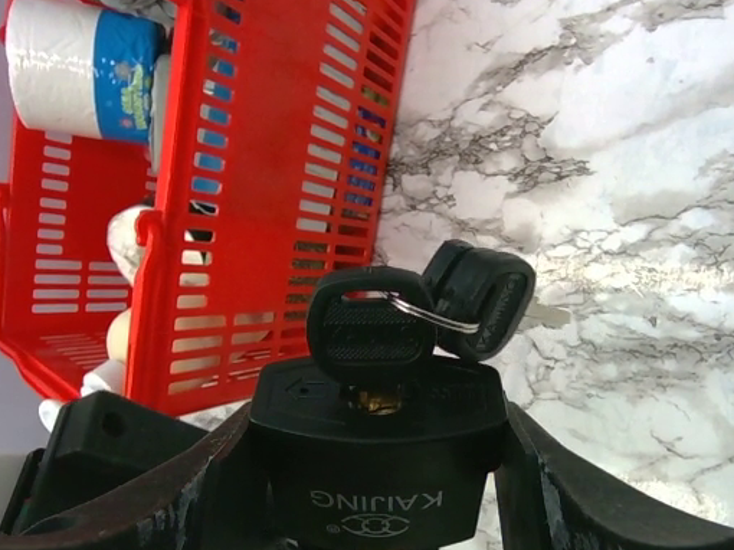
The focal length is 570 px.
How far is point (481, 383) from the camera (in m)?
0.140
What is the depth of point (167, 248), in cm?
35.8
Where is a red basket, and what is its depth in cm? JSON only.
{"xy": [300, 68], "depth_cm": 42.2}
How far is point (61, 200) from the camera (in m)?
0.568
